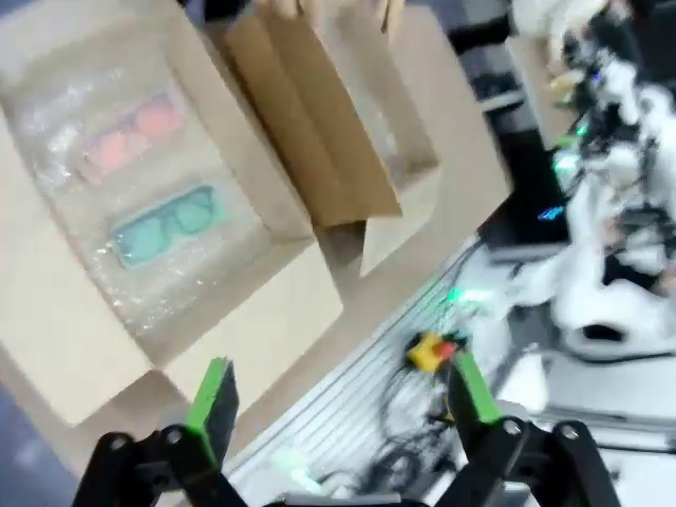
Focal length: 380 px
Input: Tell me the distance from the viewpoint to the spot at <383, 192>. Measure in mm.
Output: Depth: 457 mm.
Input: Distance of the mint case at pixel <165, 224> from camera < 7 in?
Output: no
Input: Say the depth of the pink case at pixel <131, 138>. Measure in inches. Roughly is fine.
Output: 17 in from the camera.
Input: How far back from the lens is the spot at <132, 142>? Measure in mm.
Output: Close to 432 mm.
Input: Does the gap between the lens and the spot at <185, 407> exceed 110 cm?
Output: no
